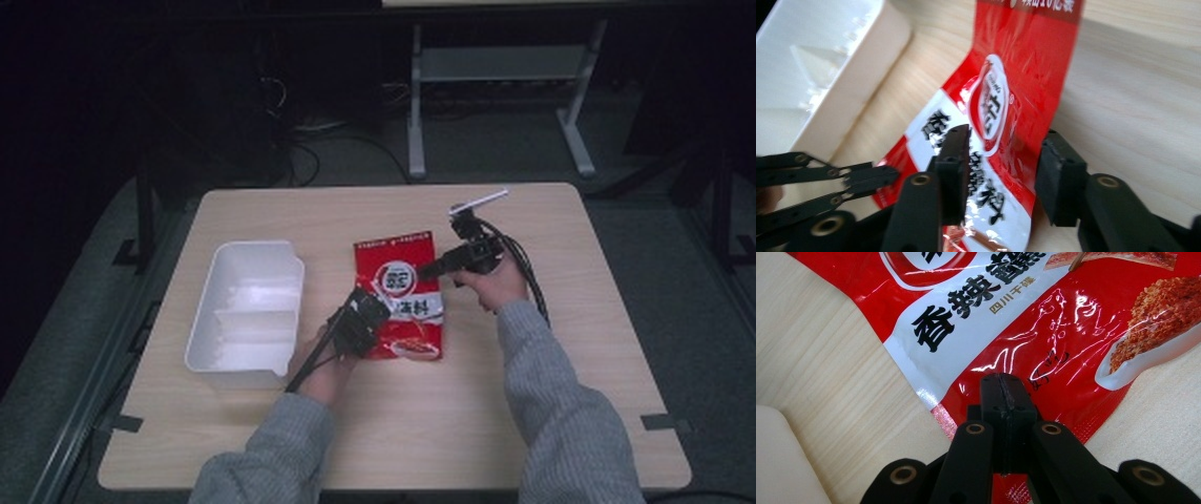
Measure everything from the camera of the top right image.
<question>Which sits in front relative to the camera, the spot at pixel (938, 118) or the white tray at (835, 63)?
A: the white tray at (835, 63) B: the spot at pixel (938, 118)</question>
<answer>B: the spot at pixel (938, 118)</answer>
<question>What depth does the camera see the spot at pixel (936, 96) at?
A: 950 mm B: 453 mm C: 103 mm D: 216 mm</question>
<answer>D: 216 mm</answer>
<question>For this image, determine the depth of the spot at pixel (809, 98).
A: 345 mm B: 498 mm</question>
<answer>A: 345 mm</answer>
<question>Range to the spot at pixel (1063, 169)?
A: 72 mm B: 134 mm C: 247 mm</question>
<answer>A: 72 mm</answer>
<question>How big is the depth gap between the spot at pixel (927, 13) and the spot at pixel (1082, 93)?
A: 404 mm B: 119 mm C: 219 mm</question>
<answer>B: 119 mm</answer>
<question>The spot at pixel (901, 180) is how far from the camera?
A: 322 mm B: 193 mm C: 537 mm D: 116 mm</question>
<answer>B: 193 mm</answer>
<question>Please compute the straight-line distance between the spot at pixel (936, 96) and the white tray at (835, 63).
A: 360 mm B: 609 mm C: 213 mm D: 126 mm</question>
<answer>C: 213 mm</answer>
